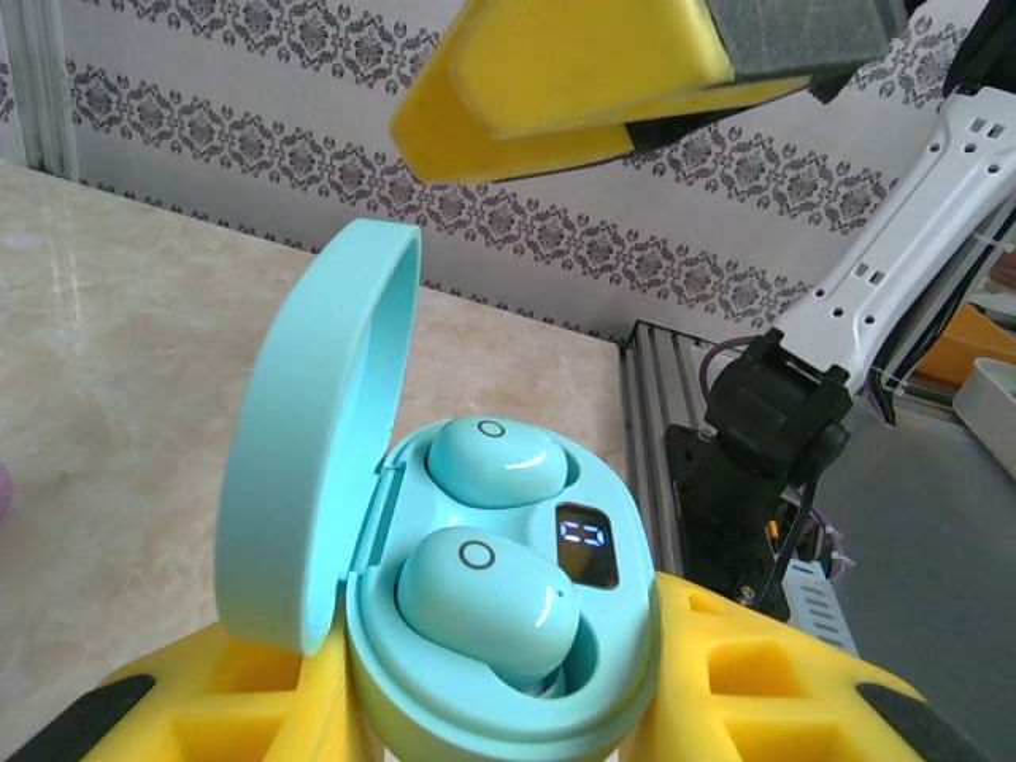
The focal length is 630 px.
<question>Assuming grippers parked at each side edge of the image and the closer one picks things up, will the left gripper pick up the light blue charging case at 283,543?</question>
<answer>Yes</answer>
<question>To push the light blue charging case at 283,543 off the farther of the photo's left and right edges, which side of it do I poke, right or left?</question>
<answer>Left</answer>
